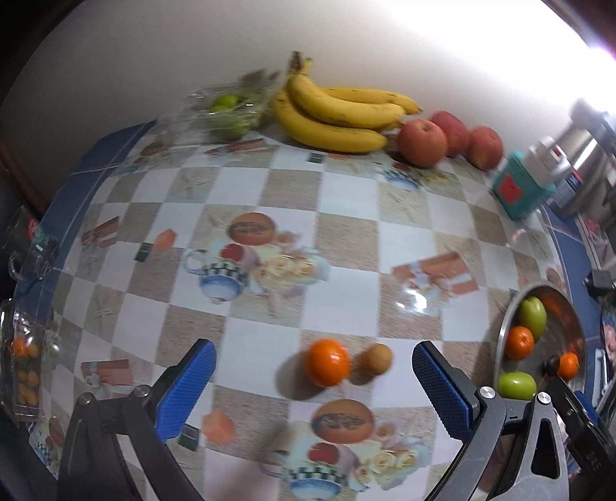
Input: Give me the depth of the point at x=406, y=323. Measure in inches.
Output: 7.9 inches
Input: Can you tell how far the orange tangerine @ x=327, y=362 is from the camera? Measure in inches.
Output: 6.1 inches
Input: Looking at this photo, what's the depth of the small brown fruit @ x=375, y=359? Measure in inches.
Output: 6.6 inches
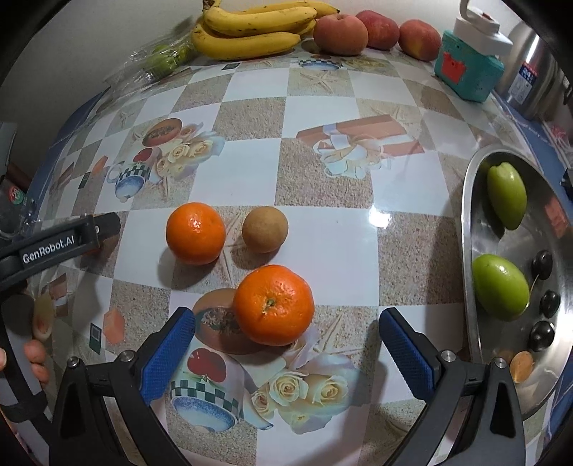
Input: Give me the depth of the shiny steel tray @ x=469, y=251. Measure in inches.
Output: 3.5 inches
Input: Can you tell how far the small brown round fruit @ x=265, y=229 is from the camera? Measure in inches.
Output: 4.6 inches
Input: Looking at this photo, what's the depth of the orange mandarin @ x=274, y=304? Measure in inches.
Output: 3.7 inches
